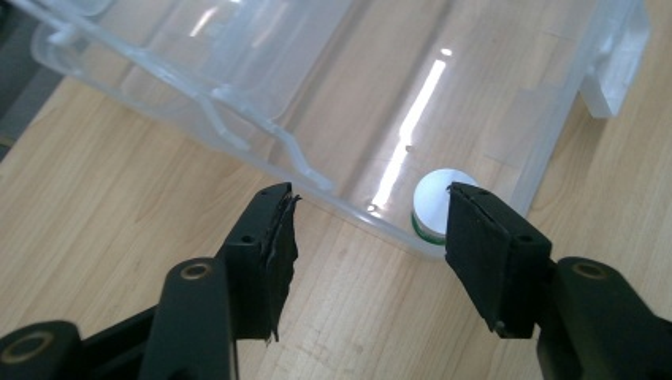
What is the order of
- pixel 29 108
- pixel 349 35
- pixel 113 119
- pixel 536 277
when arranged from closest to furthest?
pixel 536 277 → pixel 349 35 → pixel 113 119 → pixel 29 108

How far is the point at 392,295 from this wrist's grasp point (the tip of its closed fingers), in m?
0.152

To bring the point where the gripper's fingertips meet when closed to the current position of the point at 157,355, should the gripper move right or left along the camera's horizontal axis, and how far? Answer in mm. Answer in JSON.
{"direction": "left", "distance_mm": 36}

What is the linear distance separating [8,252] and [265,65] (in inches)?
11.69

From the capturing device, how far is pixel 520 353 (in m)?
0.222

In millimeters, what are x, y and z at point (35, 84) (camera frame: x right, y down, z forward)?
(-1120, -394, 1272)

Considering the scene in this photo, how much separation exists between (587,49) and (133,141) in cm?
35.8

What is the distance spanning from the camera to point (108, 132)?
338mm

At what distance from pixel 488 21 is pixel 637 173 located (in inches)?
6.53

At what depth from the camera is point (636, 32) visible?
0.208m

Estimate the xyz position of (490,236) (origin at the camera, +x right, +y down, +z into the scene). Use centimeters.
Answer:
(3.7, 1.1, 8.2)

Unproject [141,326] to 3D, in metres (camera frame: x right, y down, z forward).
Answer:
(-0.038, 0.027, 0.067)

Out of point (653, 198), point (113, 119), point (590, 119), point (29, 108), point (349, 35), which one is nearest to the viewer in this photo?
point (653, 198)

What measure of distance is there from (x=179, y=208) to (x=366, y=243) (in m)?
0.166

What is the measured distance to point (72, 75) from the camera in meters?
0.369

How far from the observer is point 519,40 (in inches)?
11.22

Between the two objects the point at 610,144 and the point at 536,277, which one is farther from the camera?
the point at 610,144

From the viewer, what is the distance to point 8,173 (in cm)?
34.7

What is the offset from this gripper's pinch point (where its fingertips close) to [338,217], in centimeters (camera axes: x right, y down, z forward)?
(-0.8, 1.4, 15.7)

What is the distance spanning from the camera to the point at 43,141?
0.351m

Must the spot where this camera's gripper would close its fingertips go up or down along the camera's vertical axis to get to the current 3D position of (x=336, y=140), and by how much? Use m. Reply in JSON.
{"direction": "up", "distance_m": 0.050}

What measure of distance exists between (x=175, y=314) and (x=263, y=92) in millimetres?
283

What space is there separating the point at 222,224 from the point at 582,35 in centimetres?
33.2

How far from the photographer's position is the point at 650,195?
23.4 centimetres

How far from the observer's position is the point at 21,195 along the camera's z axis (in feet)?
1.102

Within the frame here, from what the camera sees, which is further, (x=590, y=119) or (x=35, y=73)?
(x=35, y=73)

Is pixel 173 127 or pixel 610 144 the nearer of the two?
pixel 610 144
